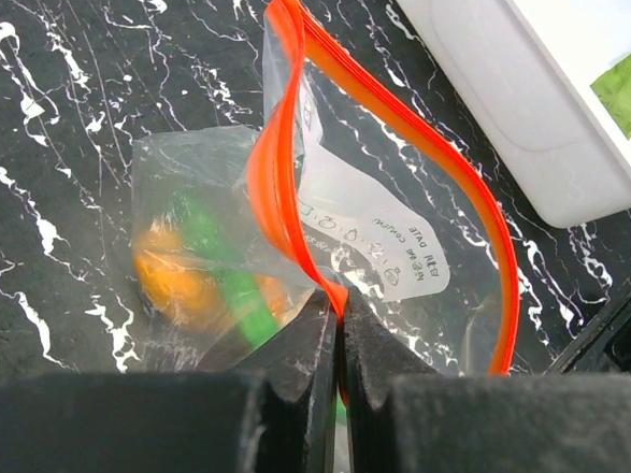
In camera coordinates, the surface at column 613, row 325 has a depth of 0.484 meters.
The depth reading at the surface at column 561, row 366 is 0.450 meters.
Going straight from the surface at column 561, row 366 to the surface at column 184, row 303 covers 0.367 meters.
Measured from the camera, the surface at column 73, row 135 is 0.387 meters away.
